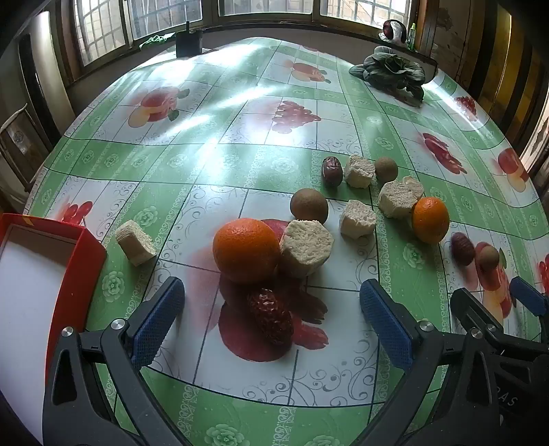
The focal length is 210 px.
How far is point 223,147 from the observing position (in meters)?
0.191

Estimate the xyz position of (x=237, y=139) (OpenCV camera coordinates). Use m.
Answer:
(-0.035, -0.086, 0.199)

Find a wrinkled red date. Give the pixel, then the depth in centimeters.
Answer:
(271, 317), 9.1 centimeters

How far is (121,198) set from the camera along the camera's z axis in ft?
0.516

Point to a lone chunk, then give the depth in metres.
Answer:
(136,243), 0.106 metres

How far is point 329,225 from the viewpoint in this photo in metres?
0.139

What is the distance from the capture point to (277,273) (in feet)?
0.392

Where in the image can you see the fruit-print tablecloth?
[220, 144]

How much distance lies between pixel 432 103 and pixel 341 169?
44.8 centimetres

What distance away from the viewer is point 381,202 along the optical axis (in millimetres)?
142

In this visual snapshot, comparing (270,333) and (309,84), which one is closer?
(270,333)

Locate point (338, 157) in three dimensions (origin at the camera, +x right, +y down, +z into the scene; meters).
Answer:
(0.061, -0.061, 0.182)

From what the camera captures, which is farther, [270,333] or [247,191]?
[247,191]

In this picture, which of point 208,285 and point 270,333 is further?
point 208,285

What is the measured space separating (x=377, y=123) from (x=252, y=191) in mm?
200

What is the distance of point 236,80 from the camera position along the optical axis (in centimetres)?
27.7

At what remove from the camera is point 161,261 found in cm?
12.3

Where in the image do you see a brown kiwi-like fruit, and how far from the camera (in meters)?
(309,206), 0.128 meters

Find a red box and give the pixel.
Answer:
(84, 261)

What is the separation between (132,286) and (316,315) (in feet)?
0.379

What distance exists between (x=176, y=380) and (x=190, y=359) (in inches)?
0.64

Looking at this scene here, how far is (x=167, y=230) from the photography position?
13.7 centimetres

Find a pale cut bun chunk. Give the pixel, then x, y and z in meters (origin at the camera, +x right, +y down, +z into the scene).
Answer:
[305,248], at (0.016, 0.011, 0.101)
